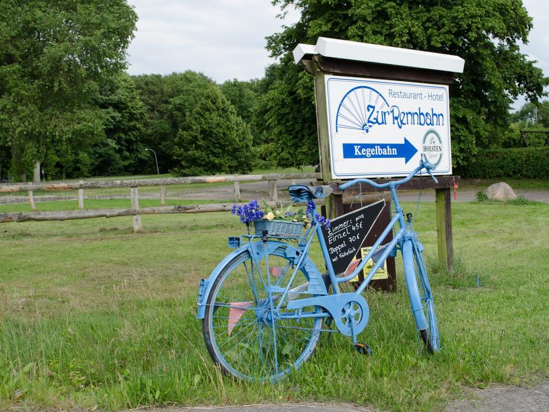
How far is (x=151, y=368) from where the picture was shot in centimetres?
390

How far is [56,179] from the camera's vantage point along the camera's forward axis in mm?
80106

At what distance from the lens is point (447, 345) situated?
13.6ft

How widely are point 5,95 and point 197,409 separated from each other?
4231 cm

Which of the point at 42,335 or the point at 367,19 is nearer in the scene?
the point at 42,335

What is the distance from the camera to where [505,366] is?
3.93m

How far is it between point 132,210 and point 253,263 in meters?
10.7

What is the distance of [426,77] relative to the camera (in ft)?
22.8

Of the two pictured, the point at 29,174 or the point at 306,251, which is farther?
the point at 29,174

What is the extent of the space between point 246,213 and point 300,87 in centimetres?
2520

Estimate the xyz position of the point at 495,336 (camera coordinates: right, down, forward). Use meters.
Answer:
(1.78, 1.05, 4.57)

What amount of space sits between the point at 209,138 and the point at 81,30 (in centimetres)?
2794

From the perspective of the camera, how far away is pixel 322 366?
3822 mm

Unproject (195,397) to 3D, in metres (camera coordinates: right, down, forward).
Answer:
(-0.47, 1.15, 3.45)

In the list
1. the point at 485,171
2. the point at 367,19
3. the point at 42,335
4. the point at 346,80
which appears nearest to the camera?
the point at 42,335

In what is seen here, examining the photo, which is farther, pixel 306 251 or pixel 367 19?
pixel 367 19

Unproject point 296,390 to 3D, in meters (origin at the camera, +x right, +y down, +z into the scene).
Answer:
(0.14, 1.16, 3.60)

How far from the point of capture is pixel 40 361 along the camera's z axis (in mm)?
4040

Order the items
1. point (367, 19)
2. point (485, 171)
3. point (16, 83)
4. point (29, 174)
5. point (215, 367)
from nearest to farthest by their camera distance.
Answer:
1. point (215, 367)
2. point (367, 19)
3. point (485, 171)
4. point (16, 83)
5. point (29, 174)

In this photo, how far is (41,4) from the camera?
38.3 metres

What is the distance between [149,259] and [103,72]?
3348 cm

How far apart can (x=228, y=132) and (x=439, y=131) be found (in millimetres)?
58926

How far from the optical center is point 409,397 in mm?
3439
